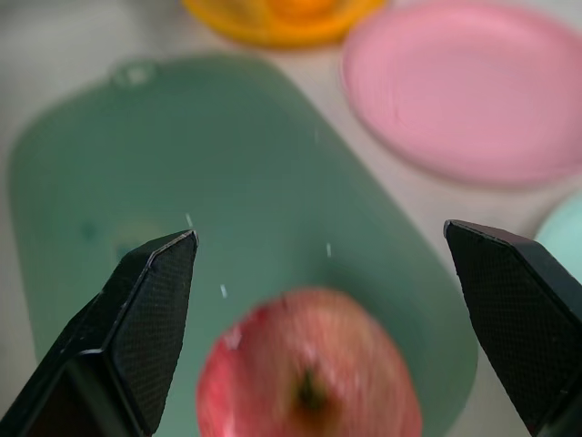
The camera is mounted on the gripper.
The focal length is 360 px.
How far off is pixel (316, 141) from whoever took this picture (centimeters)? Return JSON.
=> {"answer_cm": 25.6}
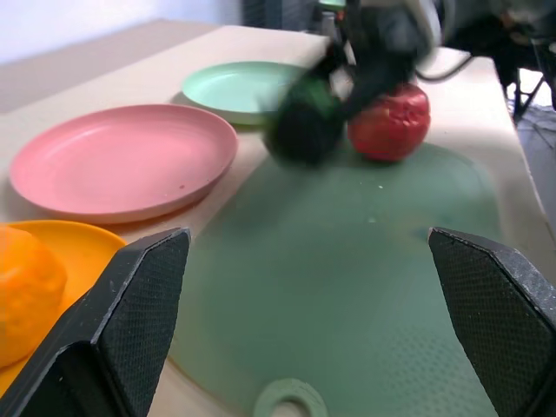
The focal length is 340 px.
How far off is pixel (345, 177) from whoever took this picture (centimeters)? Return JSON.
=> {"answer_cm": 31.8}
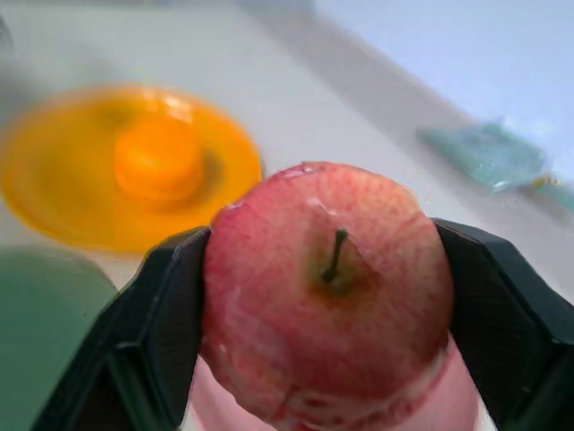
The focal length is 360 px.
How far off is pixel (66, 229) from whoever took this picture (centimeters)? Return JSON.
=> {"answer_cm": 23.7}
